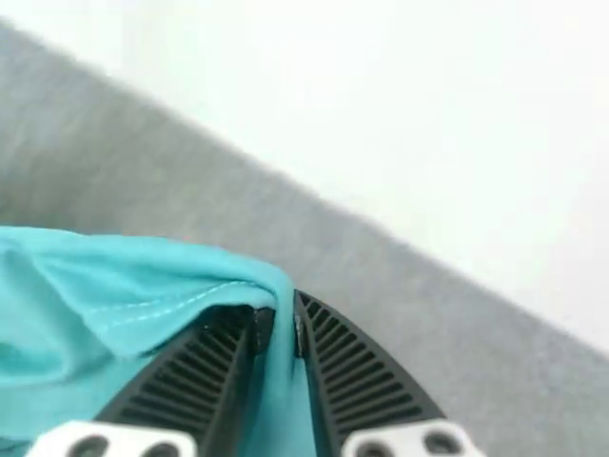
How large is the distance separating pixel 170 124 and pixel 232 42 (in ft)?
0.303

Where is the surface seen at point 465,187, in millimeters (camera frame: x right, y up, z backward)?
(129, 36, -365)

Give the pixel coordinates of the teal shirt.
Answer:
[125, 305]

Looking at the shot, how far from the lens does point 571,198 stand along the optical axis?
343 millimetres

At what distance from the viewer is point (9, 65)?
0.332 meters

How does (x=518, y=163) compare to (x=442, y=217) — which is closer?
(x=518, y=163)

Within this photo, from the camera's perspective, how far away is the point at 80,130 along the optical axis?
0.331m

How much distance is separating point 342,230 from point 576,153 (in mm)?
194

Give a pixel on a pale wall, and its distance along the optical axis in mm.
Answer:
[428, 114], 327 mm

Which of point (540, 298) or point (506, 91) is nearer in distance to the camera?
point (506, 91)

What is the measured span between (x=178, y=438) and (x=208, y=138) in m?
0.337

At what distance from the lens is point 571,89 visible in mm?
285

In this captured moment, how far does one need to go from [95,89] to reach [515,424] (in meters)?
0.454

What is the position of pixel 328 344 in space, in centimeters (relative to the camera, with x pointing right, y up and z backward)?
(0.4, -2.9, -10.7)

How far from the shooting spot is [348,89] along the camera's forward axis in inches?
12.99

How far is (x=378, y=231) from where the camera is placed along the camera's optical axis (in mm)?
419

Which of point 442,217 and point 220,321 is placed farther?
point 442,217

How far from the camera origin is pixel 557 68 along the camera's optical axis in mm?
279

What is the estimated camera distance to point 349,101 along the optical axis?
0.337m
